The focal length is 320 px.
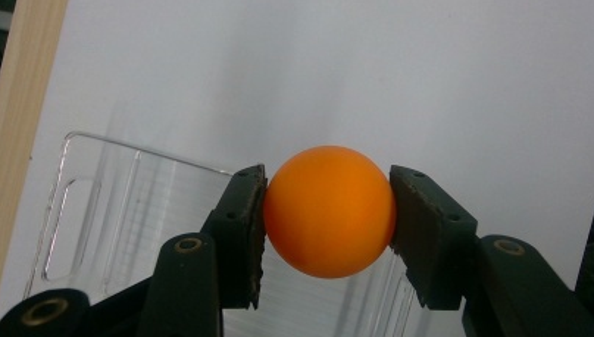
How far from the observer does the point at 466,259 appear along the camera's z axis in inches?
2.50

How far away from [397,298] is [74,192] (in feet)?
1.074

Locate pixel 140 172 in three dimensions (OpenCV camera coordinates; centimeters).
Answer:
(-15.1, 0.4, 30.9)

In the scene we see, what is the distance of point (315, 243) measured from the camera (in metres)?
0.076

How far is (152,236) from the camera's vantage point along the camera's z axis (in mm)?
304

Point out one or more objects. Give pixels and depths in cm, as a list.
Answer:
- bin (99, 215): 31.7 cm
- orange ball (330, 214): 7.5 cm

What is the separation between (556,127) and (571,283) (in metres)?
0.117

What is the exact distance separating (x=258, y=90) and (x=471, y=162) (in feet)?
0.618

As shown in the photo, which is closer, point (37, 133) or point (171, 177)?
point (171, 177)

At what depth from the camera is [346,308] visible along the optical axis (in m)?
0.264

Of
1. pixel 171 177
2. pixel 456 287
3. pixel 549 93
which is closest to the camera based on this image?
pixel 456 287

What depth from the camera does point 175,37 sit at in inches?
12.09

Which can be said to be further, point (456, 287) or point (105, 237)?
point (105, 237)

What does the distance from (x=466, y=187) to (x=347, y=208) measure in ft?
0.699

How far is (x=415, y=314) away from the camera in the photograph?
25.4 cm

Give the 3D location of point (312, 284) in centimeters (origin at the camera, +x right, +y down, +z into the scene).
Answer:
(1.3, 9.9, 27.0)

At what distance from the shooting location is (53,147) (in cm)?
33.3

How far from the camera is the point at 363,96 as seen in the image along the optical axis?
268 millimetres
